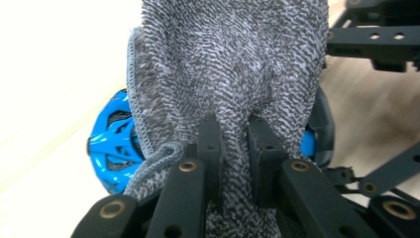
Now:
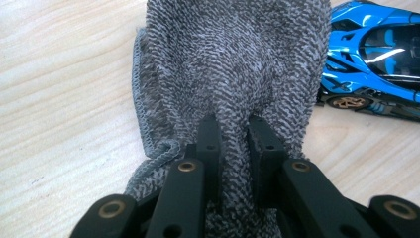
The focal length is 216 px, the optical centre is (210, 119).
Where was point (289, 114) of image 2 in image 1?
moved
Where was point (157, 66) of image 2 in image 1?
moved
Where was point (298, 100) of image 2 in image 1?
moved
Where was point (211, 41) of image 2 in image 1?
moved
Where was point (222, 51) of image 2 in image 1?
moved
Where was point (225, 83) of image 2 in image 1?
moved
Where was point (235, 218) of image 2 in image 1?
moved
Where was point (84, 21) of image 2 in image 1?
out of view
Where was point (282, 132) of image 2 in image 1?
moved
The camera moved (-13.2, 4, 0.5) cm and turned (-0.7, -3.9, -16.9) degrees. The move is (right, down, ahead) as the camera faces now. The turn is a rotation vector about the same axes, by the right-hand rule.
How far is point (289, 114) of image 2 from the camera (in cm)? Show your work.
In image 1: it moved, so can't triangulate
Estimated depth ≈ 8.9 cm
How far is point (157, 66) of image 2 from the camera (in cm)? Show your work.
In image 1: it moved, so can't triangulate
Estimated depth ≈ 9.9 cm
